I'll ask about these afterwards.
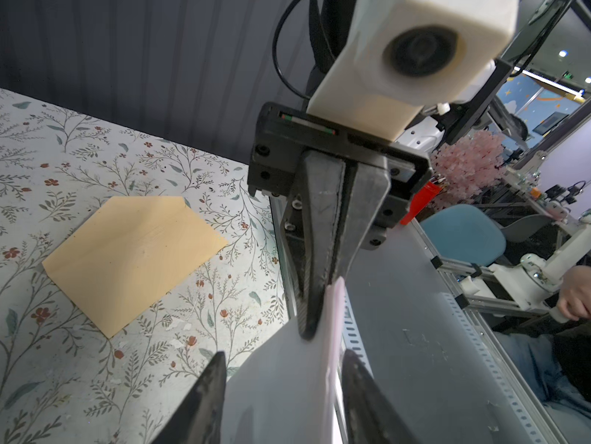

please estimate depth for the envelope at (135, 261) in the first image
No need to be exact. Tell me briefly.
Approximately 35 cm.
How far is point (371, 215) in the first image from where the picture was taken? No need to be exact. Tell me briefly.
Around 13 cm.
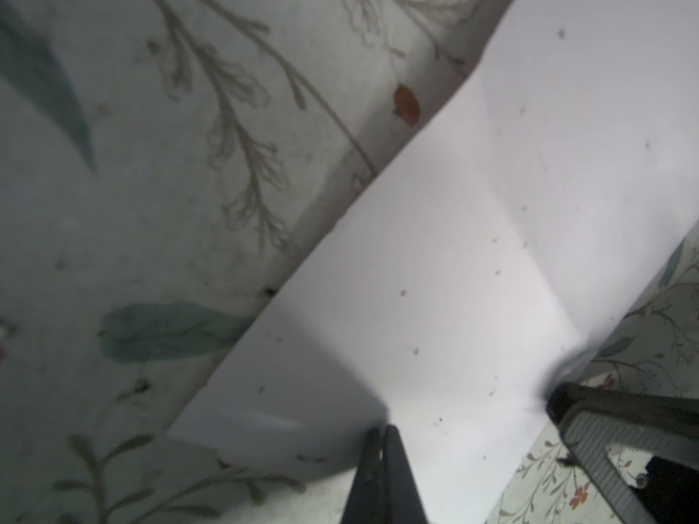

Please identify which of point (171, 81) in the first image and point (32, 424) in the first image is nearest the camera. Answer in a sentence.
Point (32, 424) in the first image is nearer.
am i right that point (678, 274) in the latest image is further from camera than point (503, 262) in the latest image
Yes.
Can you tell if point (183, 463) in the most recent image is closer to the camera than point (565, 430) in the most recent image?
Yes.
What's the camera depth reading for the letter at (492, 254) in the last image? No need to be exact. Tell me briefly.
9 cm or so.
